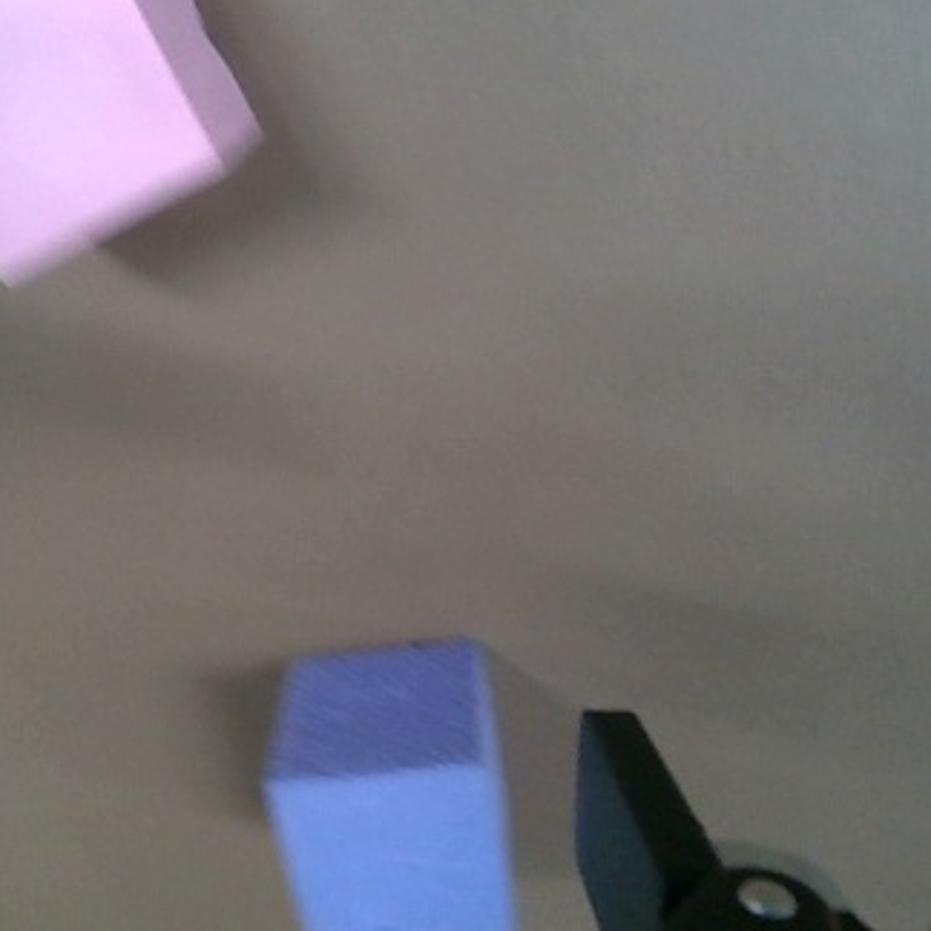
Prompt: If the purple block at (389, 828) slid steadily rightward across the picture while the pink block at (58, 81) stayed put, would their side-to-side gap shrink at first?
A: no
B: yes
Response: A: no

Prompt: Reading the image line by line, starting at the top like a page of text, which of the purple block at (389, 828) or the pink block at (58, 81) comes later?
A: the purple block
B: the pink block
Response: A: the purple block

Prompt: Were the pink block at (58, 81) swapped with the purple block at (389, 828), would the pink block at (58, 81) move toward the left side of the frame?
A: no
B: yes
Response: A: no

